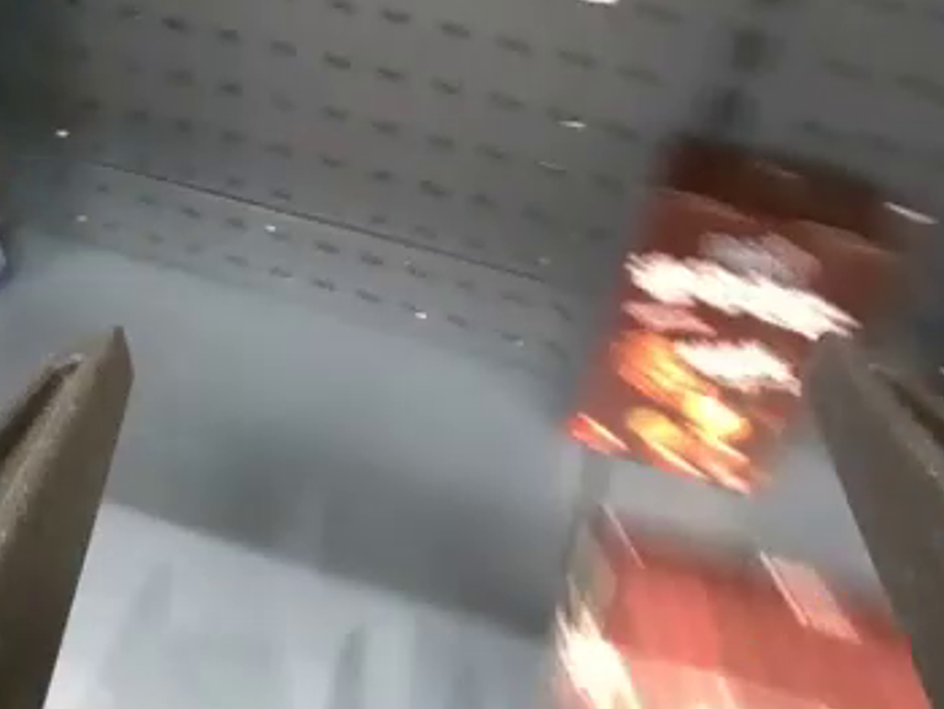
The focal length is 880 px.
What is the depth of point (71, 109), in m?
0.498
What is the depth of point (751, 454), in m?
0.441
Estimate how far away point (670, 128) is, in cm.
41.3
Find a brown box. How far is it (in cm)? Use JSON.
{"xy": [759, 265], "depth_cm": 37.4}
